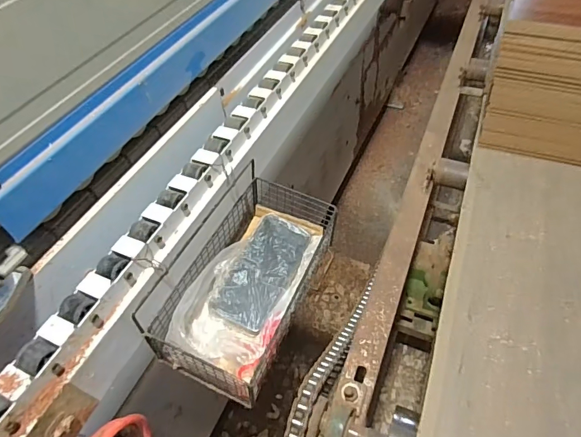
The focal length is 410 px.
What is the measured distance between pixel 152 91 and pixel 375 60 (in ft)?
3.91

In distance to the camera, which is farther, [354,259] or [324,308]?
[354,259]

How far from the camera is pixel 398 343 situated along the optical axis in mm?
1271

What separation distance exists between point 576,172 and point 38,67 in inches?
33.85

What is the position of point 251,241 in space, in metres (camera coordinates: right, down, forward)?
(-0.055, 0.032, 0.582)

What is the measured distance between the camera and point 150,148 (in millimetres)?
550

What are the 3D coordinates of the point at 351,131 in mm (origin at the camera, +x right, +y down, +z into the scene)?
(224, -320, 1482)

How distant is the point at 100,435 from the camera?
1.360 feet

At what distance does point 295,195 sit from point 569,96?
506 millimetres

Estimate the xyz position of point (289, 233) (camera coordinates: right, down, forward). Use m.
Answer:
(-0.002, 0.022, 0.590)

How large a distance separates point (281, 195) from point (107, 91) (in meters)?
0.26

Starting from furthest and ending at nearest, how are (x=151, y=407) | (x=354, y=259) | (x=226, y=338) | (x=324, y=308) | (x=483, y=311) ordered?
(x=354, y=259) > (x=324, y=308) > (x=151, y=407) > (x=483, y=311) > (x=226, y=338)

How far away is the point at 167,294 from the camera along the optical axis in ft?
1.53

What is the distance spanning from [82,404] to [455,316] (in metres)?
0.47

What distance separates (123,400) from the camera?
25.03 inches

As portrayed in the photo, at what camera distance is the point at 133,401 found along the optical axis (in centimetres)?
66.2

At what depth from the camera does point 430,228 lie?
146.2 cm

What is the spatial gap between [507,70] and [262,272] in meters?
0.54

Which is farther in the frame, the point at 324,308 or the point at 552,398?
the point at 324,308

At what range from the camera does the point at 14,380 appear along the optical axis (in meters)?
0.35

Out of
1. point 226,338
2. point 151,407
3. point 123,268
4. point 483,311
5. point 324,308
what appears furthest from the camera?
point 324,308

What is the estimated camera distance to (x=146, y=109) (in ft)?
1.69

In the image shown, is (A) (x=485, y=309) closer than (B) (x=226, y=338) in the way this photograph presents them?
No
